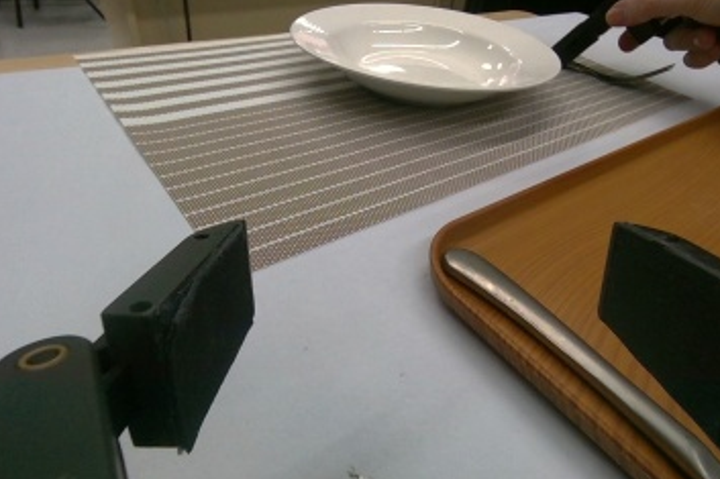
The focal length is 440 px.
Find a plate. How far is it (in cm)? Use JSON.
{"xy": [431, 56], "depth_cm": 40.7}
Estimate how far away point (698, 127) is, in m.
0.34
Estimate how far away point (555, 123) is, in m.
0.34
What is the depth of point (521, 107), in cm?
35.7
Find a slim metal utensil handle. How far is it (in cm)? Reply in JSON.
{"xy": [470, 268], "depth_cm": 18.7}
